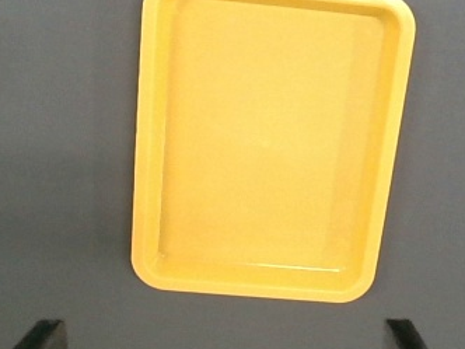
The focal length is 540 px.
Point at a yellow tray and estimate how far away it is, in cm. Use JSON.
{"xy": [272, 86], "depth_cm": 56.6}
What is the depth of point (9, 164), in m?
0.58
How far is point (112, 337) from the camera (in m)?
0.64
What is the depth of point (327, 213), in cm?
60.4
